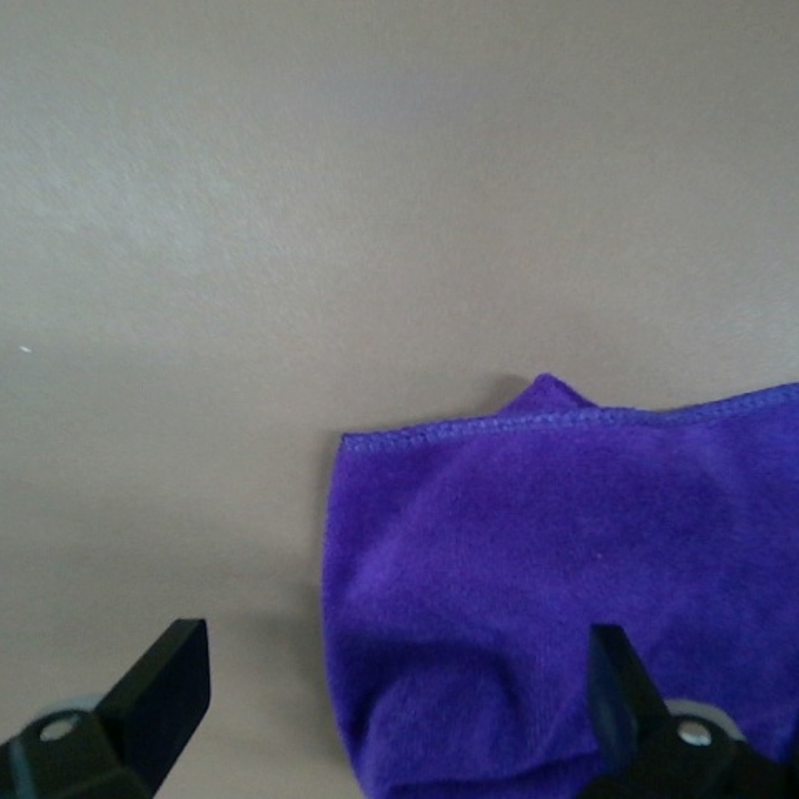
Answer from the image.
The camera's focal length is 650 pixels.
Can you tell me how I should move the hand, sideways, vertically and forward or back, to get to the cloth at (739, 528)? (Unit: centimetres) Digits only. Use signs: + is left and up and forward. [-9.8, 1.9, 2.7]
